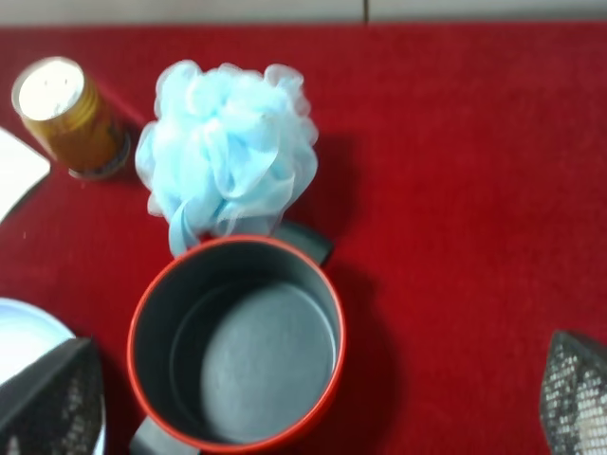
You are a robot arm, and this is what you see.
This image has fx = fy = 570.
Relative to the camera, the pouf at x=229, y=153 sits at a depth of sixteen inches.
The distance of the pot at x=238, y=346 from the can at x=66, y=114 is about nine inches.
